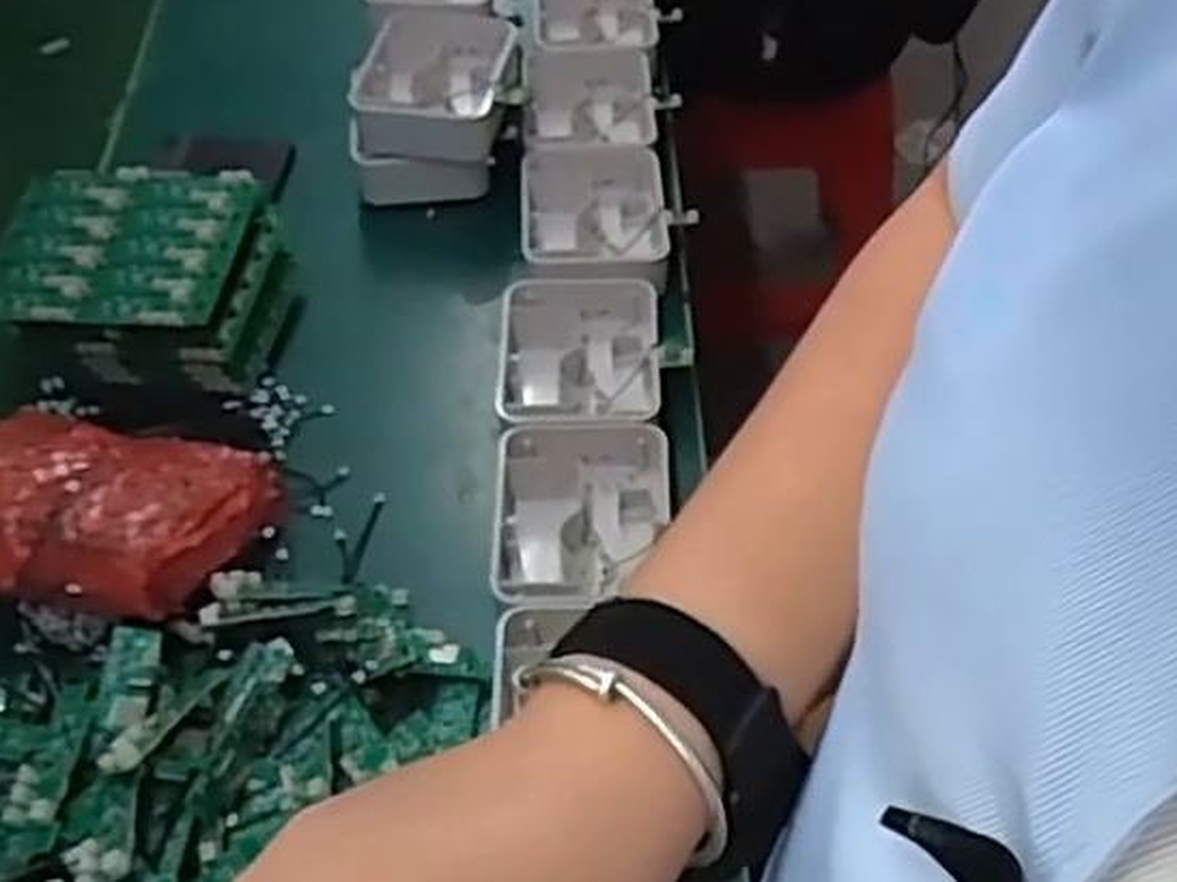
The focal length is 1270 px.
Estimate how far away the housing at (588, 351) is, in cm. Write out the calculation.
Edge pixels: (499, 351), (661, 351)
Physical size ≈ 10.4 cm
Size in pixels = 661 - 499 = 162 px
Depth = focal length · physical size / size in pixels = 1270 · 10.4 / 162 = 81.5 cm
